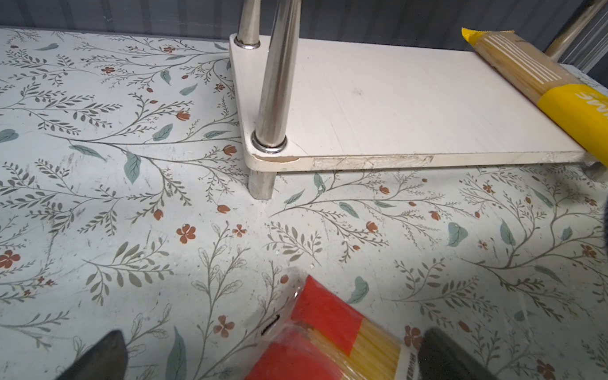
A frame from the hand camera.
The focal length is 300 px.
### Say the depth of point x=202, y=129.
32.9 centimetres from the camera.

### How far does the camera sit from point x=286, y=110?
About 21.9 centimetres.

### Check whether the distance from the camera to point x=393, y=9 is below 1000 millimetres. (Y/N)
Y

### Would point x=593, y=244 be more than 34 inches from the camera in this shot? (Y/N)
N

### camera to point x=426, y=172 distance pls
Roughly 36.9 centimetres.

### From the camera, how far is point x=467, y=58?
Point x=467, y=58 sits about 44.0 centimetres away.

